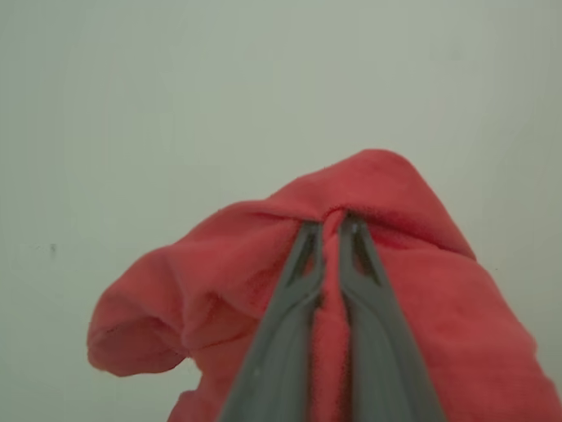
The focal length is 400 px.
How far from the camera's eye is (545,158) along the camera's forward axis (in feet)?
2.104

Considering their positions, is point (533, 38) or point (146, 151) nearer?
point (146, 151)

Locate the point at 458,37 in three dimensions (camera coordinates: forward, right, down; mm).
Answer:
(525, 245, -242)

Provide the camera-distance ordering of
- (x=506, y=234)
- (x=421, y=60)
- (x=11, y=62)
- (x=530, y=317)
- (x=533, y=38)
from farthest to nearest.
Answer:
1. (x=530, y=317)
2. (x=506, y=234)
3. (x=533, y=38)
4. (x=421, y=60)
5. (x=11, y=62)

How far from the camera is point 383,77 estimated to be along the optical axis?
0.496m

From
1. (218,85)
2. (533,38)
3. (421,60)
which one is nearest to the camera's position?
(218,85)

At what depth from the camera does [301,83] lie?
461mm

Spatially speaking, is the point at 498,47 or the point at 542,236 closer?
the point at 498,47

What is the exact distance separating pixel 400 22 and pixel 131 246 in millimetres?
415

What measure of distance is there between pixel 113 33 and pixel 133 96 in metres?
0.059

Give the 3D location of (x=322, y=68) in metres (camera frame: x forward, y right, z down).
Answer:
(0.467, 0.049, -0.169)

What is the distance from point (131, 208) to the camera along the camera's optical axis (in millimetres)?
416

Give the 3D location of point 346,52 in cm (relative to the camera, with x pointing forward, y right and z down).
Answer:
(47.3, 7.9, -19.2)

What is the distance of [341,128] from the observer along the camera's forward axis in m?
0.491

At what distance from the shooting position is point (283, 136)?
1.533 ft

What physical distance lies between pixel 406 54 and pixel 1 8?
16.84 inches

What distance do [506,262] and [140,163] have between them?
61.0cm

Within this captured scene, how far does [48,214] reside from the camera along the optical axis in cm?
38.8

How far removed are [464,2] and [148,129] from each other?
1.469ft

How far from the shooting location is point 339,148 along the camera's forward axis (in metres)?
0.496

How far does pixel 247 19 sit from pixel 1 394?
0.445 meters

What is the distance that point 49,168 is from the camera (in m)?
0.384

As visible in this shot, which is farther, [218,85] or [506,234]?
[506,234]
